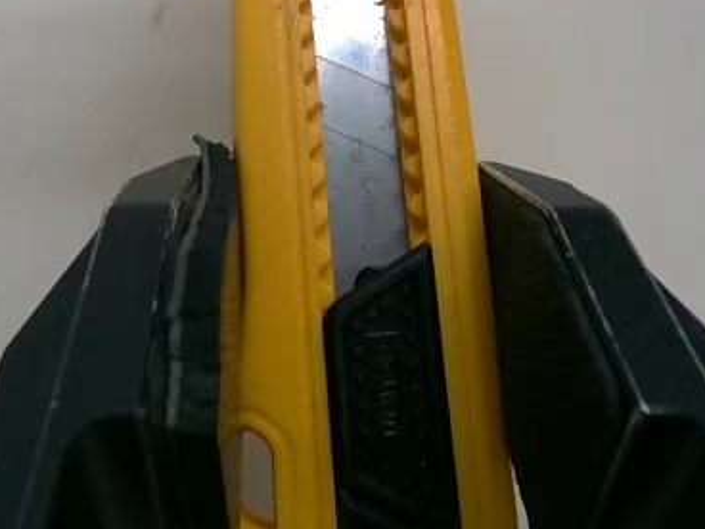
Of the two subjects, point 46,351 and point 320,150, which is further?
point 320,150

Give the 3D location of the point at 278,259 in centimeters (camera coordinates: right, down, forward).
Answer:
(-0.8, -0.1, 8.5)

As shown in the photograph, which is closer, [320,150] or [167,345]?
[167,345]

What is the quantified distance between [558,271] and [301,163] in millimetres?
34

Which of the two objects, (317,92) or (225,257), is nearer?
(225,257)

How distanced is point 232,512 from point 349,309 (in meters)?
0.026

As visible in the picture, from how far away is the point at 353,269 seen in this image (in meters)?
0.089

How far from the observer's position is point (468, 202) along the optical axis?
0.291 ft

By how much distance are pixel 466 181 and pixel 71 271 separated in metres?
0.046

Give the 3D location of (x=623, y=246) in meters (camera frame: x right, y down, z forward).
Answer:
(0.025, -0.002, 0.071)

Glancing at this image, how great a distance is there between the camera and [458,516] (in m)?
0.079

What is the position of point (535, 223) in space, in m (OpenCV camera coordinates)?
(0.018, -0.004, 0.074)

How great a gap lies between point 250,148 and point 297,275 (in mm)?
18

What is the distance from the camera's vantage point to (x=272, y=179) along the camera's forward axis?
8.8cm

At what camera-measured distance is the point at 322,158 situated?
91 mm

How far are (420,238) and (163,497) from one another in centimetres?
4.2

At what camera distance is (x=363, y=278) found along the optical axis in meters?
0.089

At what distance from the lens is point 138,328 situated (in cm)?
6.1

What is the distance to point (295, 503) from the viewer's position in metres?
0.079

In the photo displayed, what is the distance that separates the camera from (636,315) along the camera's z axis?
0.065 metres
